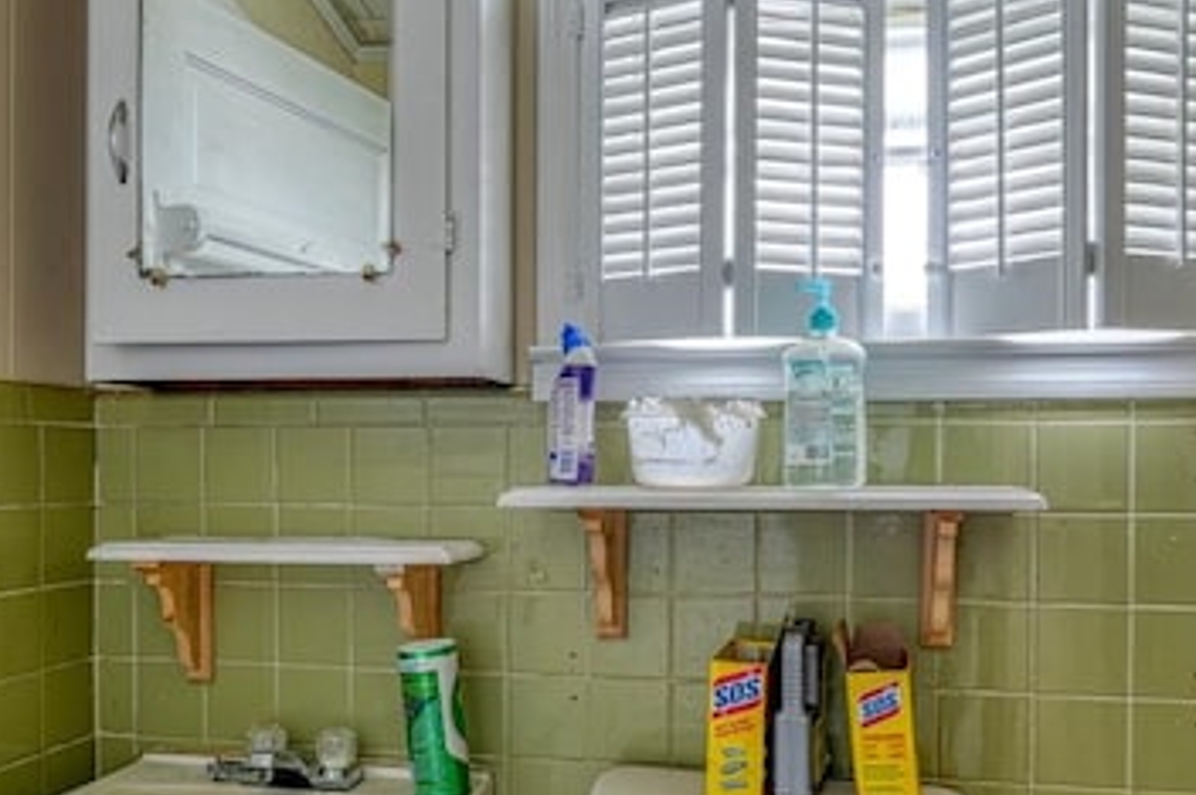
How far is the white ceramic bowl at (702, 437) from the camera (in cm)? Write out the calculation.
Endpoints: (626, 442), (759, 446)
Real size ≈ 15.0 cm
Apparent size = √((759 − 626)² + (446 − 442)²) = 133 px
Focal length ≈ 1160 px
Depth = focal length × real size ÷ apparent size = 1160 × 15.0 ÷ 133 = 130.8 cm
